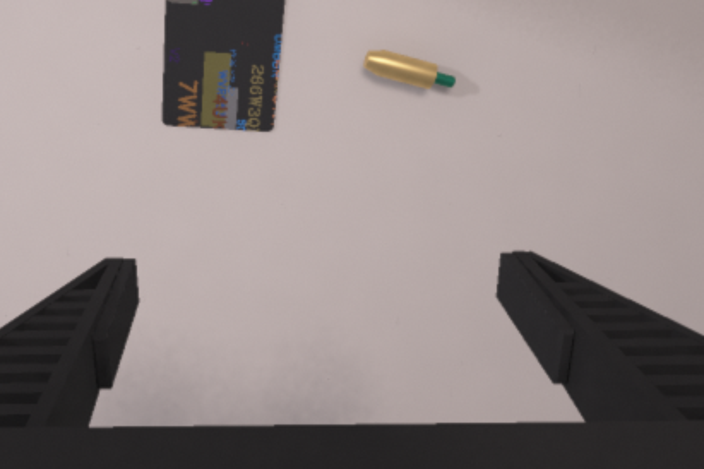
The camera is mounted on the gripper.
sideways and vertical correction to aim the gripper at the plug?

right by 0.057 m, then up by 0.002 m

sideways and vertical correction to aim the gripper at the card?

left by 0.027 m, then up by 0.017 m

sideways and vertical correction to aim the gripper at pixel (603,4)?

right by 0.148 m, then up by 0.029 m

